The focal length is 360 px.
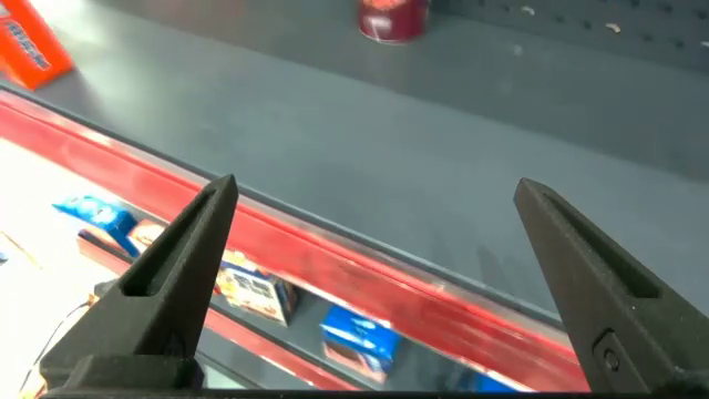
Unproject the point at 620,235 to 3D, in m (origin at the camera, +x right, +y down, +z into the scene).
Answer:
(0.160, 0.022, 0.214)

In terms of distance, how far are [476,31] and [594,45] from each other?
0.420 ft

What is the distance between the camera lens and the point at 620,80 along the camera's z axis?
0.984ft

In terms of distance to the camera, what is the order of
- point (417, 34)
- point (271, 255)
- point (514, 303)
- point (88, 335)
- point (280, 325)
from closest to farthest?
point (88, 335), point (514, 303), point (271, 255), point (417, 34), point (280, 325)

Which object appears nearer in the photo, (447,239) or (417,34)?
(447,239)

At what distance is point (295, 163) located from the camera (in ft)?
0.821

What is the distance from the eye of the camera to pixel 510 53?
12.77 inches

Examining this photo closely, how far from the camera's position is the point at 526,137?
261 millimetres

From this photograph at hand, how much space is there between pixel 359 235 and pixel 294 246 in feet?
0.146

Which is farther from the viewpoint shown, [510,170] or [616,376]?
[510,170]

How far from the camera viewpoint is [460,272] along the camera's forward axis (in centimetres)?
20.3

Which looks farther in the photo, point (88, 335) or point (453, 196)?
point (453, 196)

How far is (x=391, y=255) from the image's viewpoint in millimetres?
209

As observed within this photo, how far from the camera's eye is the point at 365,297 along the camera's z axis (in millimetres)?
224

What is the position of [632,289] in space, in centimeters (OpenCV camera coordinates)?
(6.3, 2.1, 8.1)

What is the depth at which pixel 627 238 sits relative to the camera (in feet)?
0.698

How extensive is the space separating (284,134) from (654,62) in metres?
0.327

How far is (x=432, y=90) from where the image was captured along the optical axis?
11.61 inches

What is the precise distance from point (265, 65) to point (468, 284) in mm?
251

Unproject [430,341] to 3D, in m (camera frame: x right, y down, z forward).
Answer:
(0.047, 0.088, 0.220)

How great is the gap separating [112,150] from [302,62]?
169 mm

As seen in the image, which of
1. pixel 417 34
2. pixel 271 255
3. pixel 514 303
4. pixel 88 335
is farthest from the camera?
pixel 417 34

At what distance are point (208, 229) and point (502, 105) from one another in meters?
0.254
